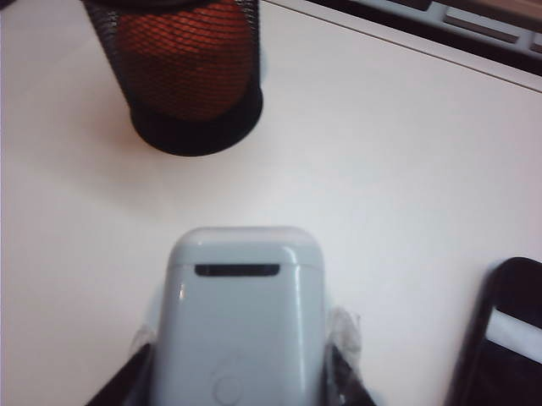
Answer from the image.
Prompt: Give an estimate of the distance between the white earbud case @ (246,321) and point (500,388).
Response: 128 mm.

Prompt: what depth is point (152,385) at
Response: 88 mm.

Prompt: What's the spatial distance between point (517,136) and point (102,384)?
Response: 260 mm.

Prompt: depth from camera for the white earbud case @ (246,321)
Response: 89 mm.

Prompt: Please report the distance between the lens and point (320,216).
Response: 207 mm.

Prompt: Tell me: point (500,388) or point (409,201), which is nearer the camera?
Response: Point (500,388).

